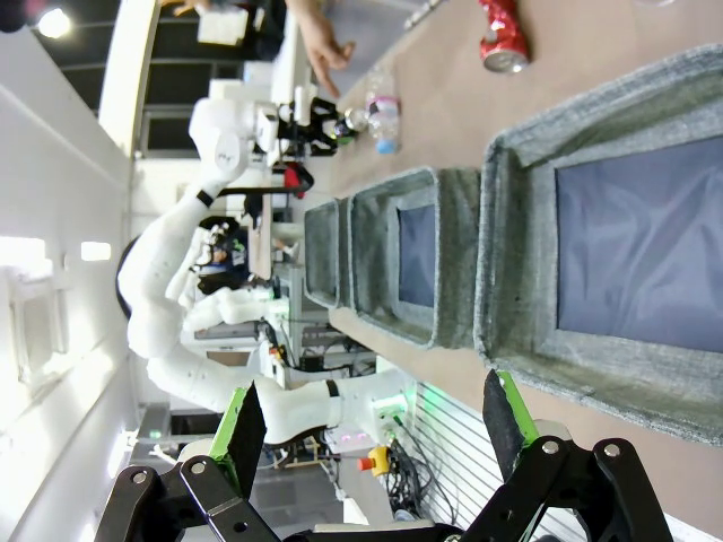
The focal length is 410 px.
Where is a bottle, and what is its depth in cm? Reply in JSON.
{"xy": [382, 102], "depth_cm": 68.0}
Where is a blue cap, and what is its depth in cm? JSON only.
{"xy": [385, 146], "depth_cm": 69.2}
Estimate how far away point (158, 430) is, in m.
4.24
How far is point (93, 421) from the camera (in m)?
3.07
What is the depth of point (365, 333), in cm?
89.1
